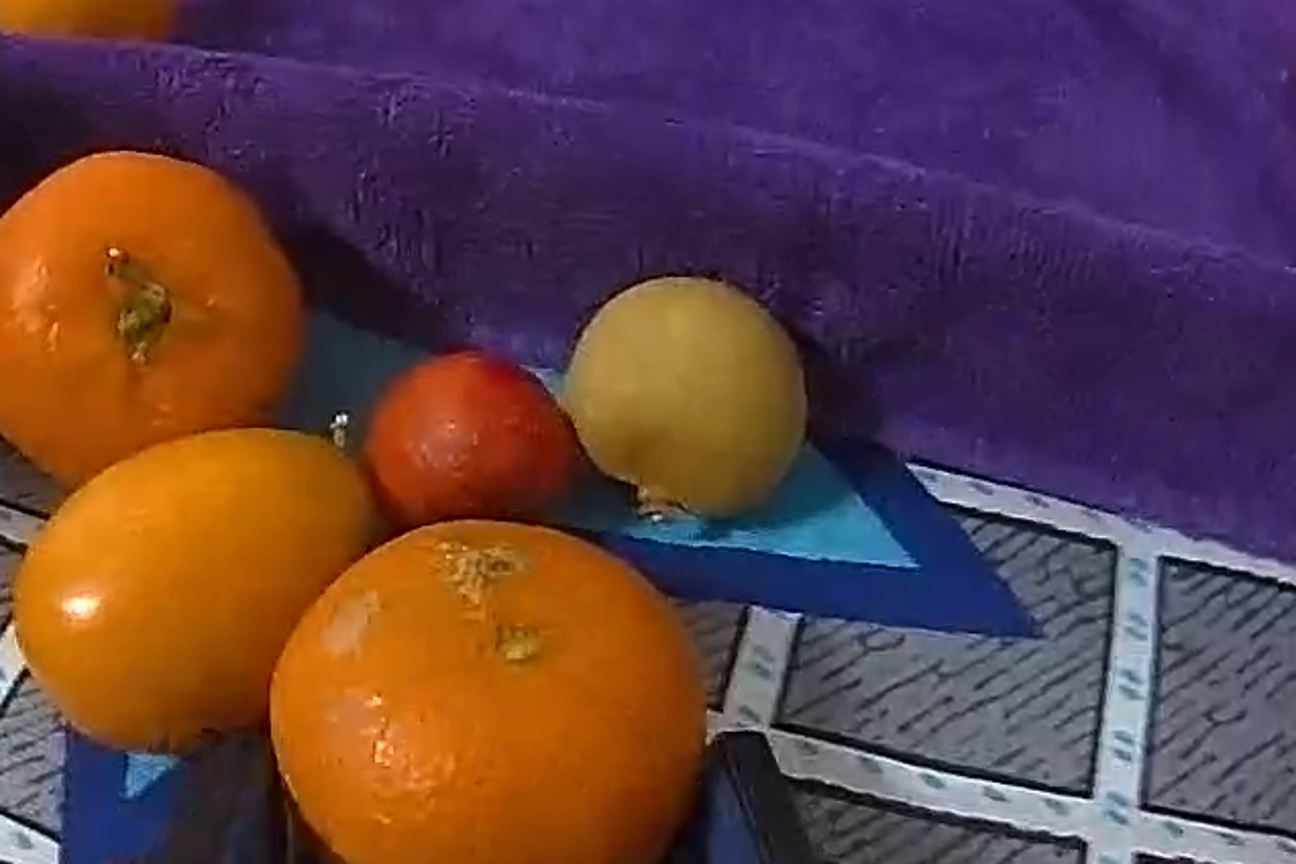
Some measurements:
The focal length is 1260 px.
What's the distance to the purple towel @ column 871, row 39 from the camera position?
Its depth is about 20.0 centimeters.
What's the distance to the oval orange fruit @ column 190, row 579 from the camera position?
Its depth is about 12.2 centimeters.
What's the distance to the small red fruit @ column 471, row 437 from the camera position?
Its depth is about 13.8 centimeters.
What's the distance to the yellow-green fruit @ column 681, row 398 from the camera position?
Its depth is about 13.6 centimeters.
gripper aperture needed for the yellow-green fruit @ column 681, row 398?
Best guess: 2.8 centimeters.
